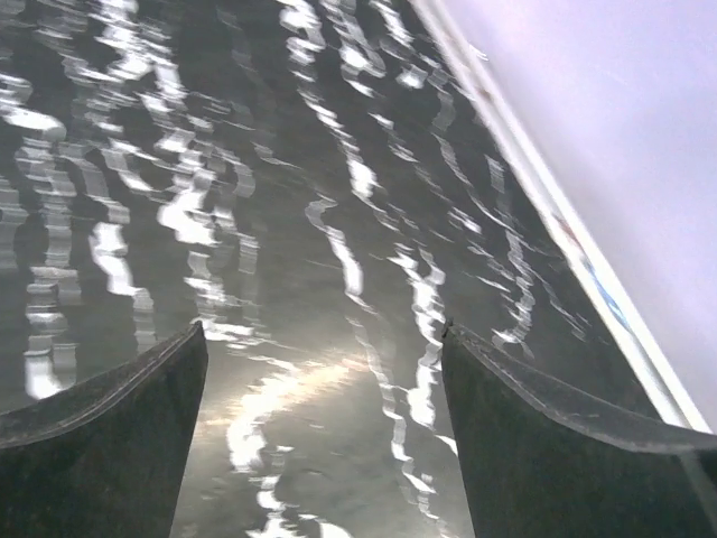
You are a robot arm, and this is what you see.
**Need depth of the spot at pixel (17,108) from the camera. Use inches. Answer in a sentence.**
The spot at pixel (17,108) appears at a camera distance of 13.3 inches.

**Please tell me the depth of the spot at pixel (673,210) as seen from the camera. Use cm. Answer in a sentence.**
In this image, the depth of the spot at pixel (673,210) is roughly 32.8 centimetres.

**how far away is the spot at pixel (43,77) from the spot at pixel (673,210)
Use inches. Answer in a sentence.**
The straight-line distance between the spot at pixel (673,210) and the spot at pixel (43,77) is 17.9 inches.

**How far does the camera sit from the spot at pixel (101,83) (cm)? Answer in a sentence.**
Relative to the camera, the spot at pixel (101,83) sits at a depth of 35.4 centimetres.

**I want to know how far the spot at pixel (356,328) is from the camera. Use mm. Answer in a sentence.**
The distance between the lens and the spot at pixel (356,328) is 310 millimetres.

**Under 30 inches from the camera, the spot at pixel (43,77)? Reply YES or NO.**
YES

